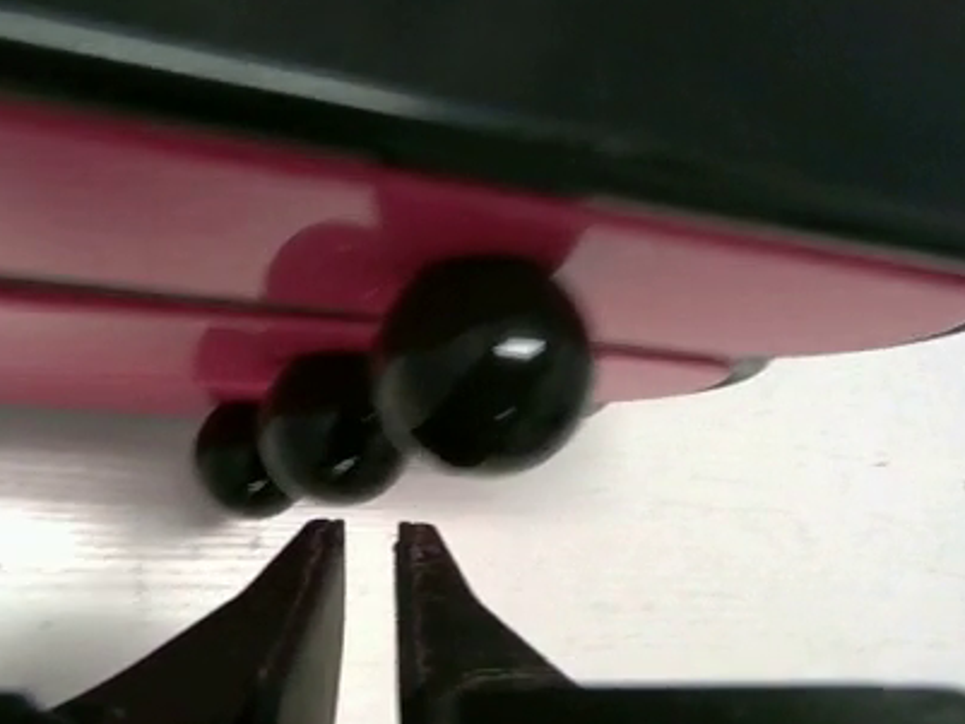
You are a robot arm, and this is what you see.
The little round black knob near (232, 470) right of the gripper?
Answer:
no
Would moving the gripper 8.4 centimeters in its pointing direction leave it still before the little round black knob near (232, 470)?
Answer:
no
